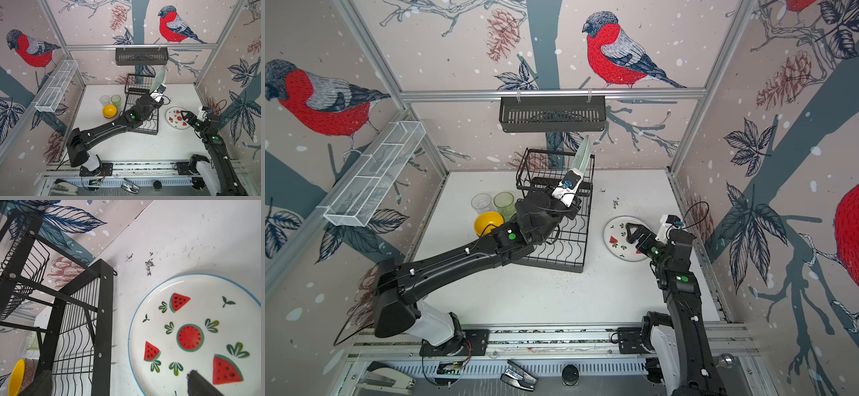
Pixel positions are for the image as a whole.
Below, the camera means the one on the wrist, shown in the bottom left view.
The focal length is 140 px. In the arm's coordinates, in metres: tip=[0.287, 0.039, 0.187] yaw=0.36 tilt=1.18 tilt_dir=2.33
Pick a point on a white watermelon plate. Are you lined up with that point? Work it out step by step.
White watermelon plate: pixel (199, 337)
Spot straight below the gripper: (197, 383)
Offset right in the image: about 0.025 m
Offset up in the image: about 0.055 m
Image right, in the arm's axes = (cos(yaw), sin(yaw)) = (cos(0.36), sin(0.36)) = (0.936, 0.352)
Image up, in the arm's axes = (-sin(yaw), cos(yaw)) = (-0.352, 0.936)
Move = offset right * image right + offset up * image up = 0.025 * (0.936, 0.352) + 0.055 * (-0.352, 0.936) = (0.004, 0.060) m
Target = tip + move = (0.287, 0.039) + (0.004, 0.060) = (0.291, 0.099) m
Length of the move = sqrt(0.004^2 + 0.060^2) = 0.060 m
Lined up (within 0.02 m)? 0.060 >= 0.02, so no
